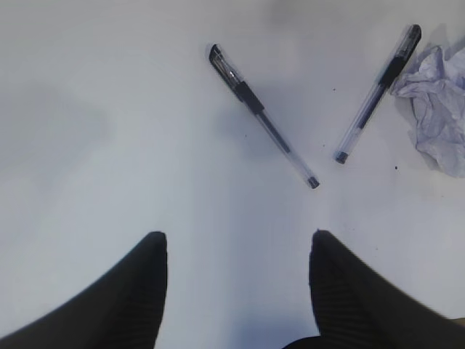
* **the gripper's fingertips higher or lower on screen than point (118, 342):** higher
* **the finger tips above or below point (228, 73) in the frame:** below
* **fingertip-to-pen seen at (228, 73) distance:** 9 inches
